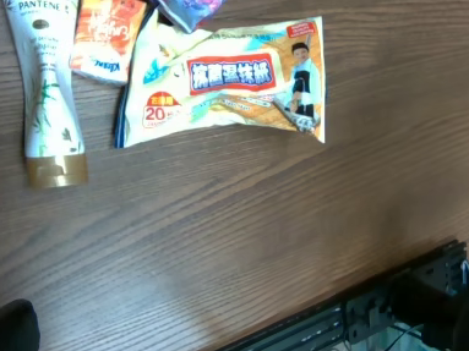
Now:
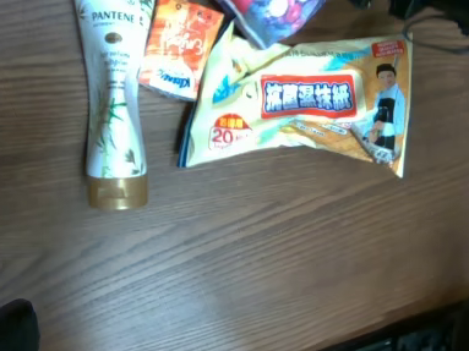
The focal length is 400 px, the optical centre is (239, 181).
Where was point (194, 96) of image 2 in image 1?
[125, 78]
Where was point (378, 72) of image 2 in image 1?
[294, 50]
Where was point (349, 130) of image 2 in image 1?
[272, 102]
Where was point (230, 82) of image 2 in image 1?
[159, 65]
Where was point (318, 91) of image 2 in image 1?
[241, 68]
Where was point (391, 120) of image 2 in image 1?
[307, 90]
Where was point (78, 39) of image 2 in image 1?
[8, 31]
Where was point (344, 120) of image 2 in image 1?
[266, 92]
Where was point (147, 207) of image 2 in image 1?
[90, 190]
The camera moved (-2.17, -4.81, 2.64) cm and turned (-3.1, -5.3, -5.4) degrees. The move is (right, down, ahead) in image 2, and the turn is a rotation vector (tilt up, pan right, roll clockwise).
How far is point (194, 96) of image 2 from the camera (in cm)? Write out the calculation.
In image 1: (125, 78)
Lens distortion: small
With the camera's turn undone = (125, 78) rotated by (3.1, 5.3, 5.4) degrees = (174, 48)
Disparity in y = 48 - 96 = -48 px
Pixels from centre = 48 - 181 = -133 px
Depth = (focal length * move down - pixels from centre * move ahead) / disparity = (400 * (-4.81) - (-133) * 2.64) / (-48) = (-1924 - (-351.12)) / (-48) = -1572.88 / (-48) = 32.8 cm
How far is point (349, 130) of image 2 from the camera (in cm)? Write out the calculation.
In image 1: (272, 102)
Lens distortion: small
With the camera's turn undone = (272, 102) rotated by (3.1, 5.3, 5.4) degrees = (319, 83)
Disparity in y = 83 - 130 = -47 px
Pixels from centre = 83 - 181 = -98 px
Depth = (focal length * move down - pixels from centre * move ahead) / disparity = (400 * (-4.81) - (-98) * 2.64) / (-47) = (-1924 - (-258.72)) / (-47) = -1665.28 / (-47) = 35.4 cm
